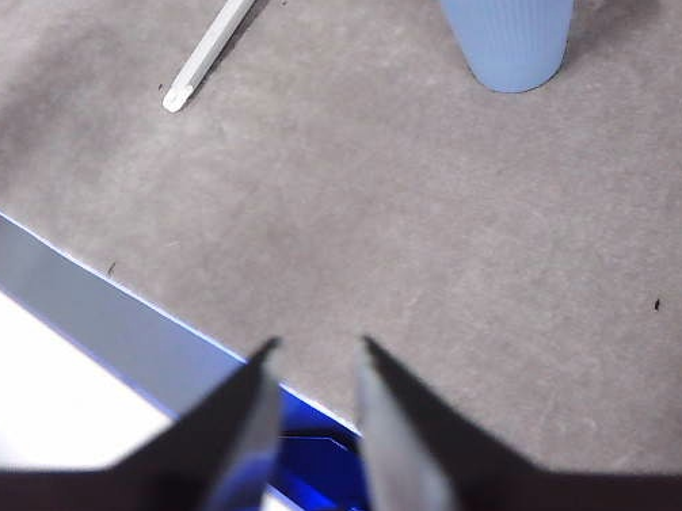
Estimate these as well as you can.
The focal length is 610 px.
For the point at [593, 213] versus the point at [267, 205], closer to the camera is the point at [593, 213].
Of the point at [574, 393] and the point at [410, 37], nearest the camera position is the point at [574, 393].
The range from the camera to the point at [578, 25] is 384 millimeters.
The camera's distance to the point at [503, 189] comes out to 363 millimeters.
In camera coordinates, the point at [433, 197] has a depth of 377 millimeters.
